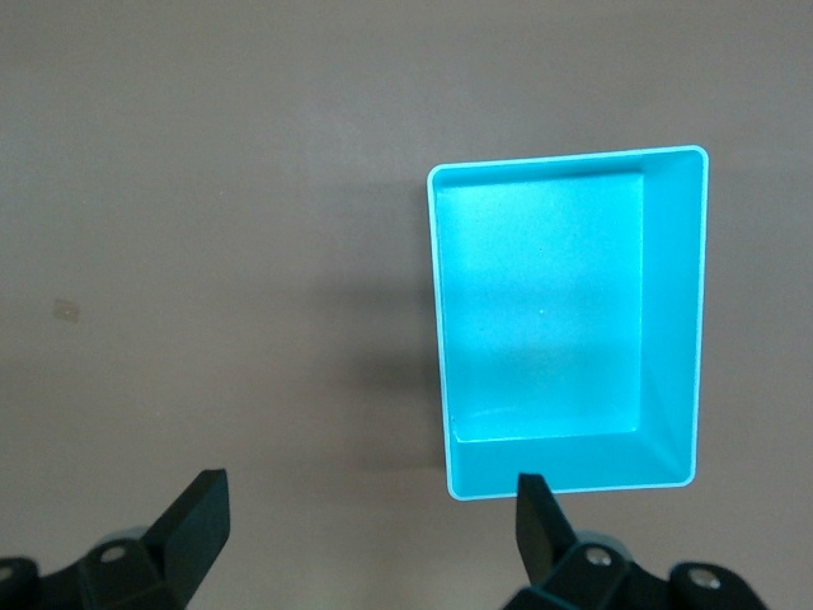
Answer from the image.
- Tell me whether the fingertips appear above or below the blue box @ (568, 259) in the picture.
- Below
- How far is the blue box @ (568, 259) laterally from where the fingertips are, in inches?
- 7.4 in right
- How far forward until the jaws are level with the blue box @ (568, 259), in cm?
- Roughly 38.5 cm
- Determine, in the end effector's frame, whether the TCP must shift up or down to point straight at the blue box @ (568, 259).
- Up
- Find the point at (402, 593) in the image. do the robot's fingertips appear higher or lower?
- Higher
